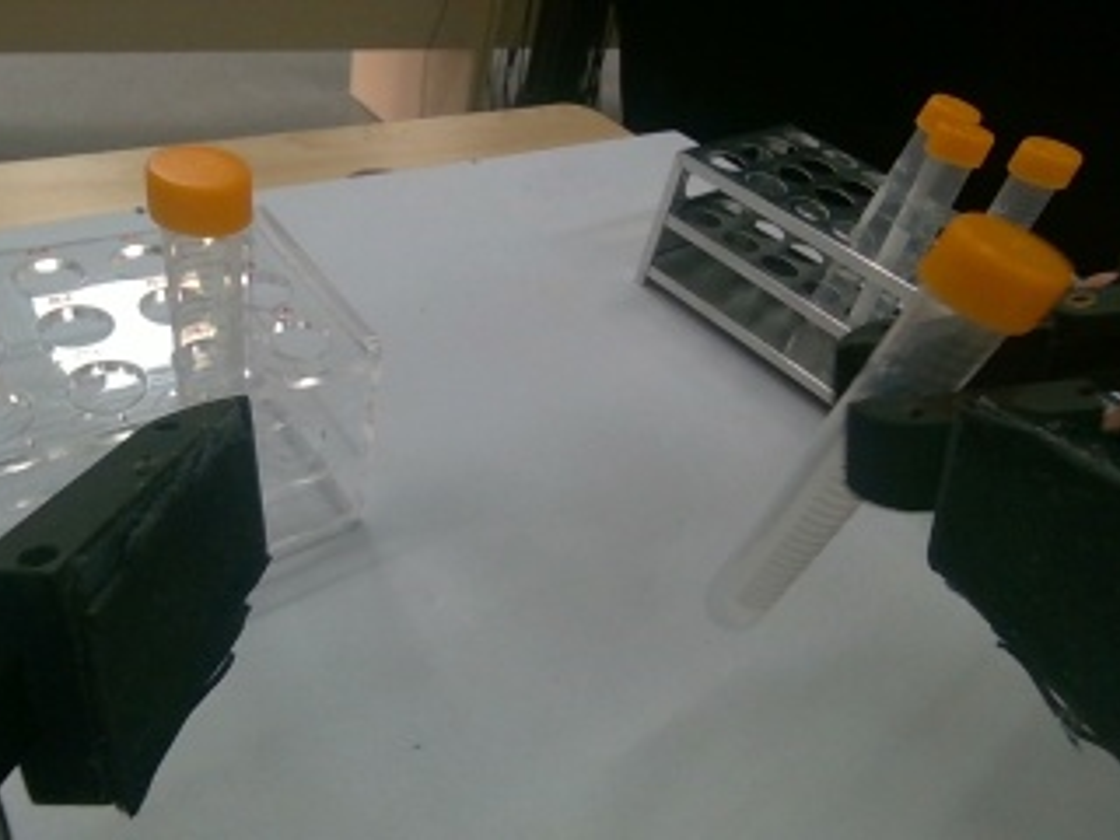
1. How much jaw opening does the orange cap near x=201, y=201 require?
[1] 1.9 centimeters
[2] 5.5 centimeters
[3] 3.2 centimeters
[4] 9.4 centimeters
[1]
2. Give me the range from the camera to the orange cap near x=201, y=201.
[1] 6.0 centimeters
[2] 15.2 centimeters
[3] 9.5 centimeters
[2]
